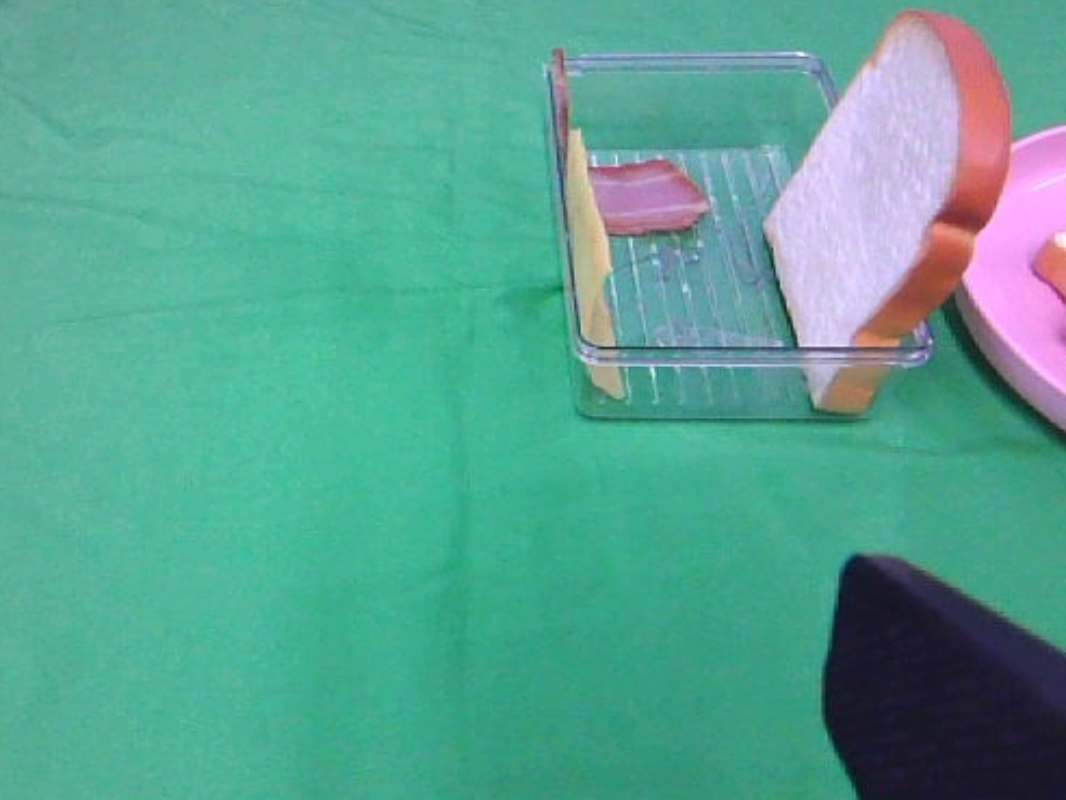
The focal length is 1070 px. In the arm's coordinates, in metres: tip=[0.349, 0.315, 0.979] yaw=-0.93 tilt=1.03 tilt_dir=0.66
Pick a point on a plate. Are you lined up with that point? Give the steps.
Plate: pixel (1019, 321)
Where the gripper would land if lowered vertically: below the picture
Error right in the picture ≈ 0.262 m
Error up in the picture ≈ 0.245 m
Picture right, in the arm's axes = (cos(yaw), sin(yaw)) = (cos(-0.93), sin(-0.93)) = (0.598, -0.802)
Picture up, in the arm's axes = (-sin(yaw), cos(yaw)) = (0.802, 0.598)
Move = error right × picture right + error up × picture up = 0.262 × (0.598, -0.802) + 0.245 × (0.802, 0.598) = (0.353, -0.064) m
New position = tip + move = (0.349, 0.315) + (0.353, -0.064) = (0.702, 0.251) m
Length of the move = √(0.353² + (-0.064)²) = 0.359 m
Lined up (within 0.02 m)? 0.359 ≥ 0.02, so no
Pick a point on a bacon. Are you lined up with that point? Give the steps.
Bacon: pixel (644, 196)
Where the gripper would land if lowered vertically: below the picture
Error right in the picture ≈ 0.116 m
Error up in the picture ≈ 0.331 m
Picture right, in the arm's axes = (cos(yaw), sin(yaw)) = (cos(-0.93), sin(-0.93)) = (0.598, -0.802)
Picture up, in the arm's axes = (-sin(yaw), cos(yaw)) = (0.802, 0.598)
Move = error right × picture right + error up × picture up = 0.116 × (0.598, -0.802) + 0.331 × (0.802, 0.598) = (0.335, 0.105) m
New position = tip + move = (0.349, 0.315) + (0.335, 0.105) = (0.684, 0.420) m
Length of the move = √(0.335² + 0.105²) = 0.351 m
Lined up (within 0.02 m)? 0.351 ≥ 0.02, so no
